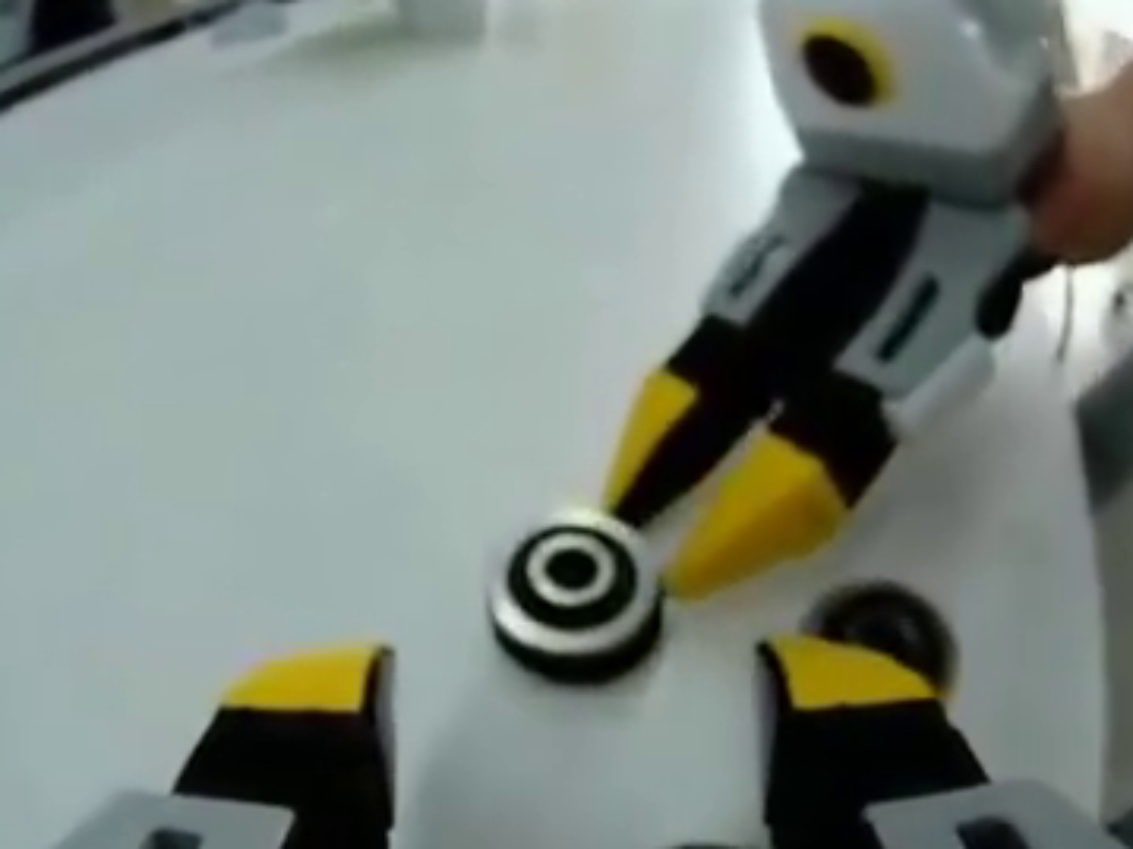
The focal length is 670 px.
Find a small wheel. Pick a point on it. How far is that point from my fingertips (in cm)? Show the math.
Where the fingertips would meet: at (580, 651), depth: about 11.6 cm
Small wheel: at (575, 604), depth: about 14.4 cm
Ahead = object depth - fingertip depth = 14.4 - 11.6 = 2.8 cm
Right of the fingertips: about 0.0 cm
Down from the fingertips: about 0.2 cm
Distance = sqrt(ahead^2 + right^2 + down^2) = sqrt(2.8^2 + 0.0^2 + 0.2^2) = 2.8 cm
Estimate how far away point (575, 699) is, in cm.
14.4
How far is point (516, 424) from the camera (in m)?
0.220
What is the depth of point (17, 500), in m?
0.180
